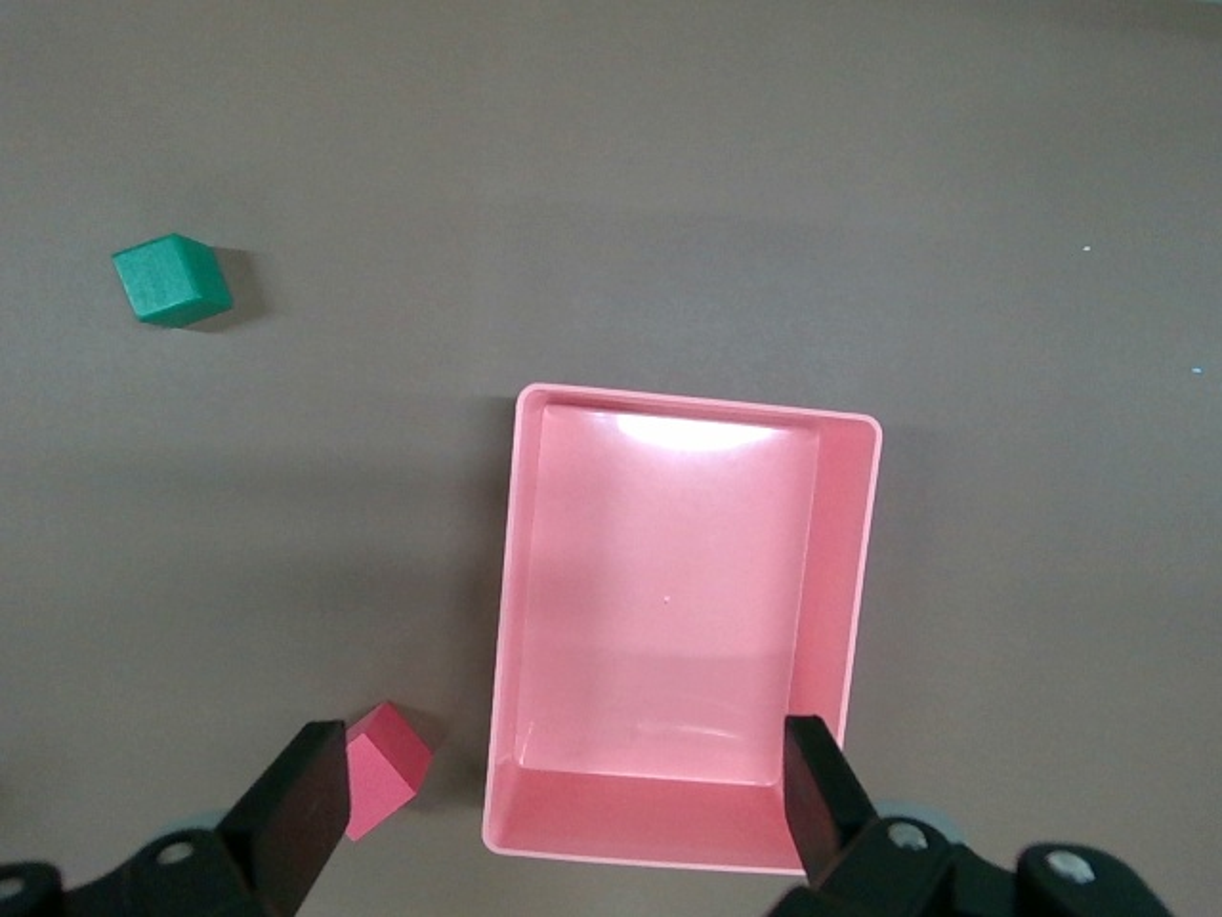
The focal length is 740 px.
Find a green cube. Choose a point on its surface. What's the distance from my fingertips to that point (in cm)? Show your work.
Where the fingertips would meet: pixel (566, 730), depth ≈ 16.4 cm
Green cube: pixel (172, 276), depth ≈ 51.2 cm
Ahead = object depth - fingertip depth = 51.2 - 16.4 = 34.8 cm
Right of the fingertips ≈ -29.8 cm
Down from the fingertips ≈ -18.9 cm
Distance = √(ahead² + right² + down²) = √(34.8² + (-29.8)² + (-18.9)²) = 49.6 cm
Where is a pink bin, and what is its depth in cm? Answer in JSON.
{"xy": [684, 539], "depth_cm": 58.2}
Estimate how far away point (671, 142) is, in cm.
55.8
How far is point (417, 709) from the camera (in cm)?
59.0
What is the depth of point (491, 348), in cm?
56.8
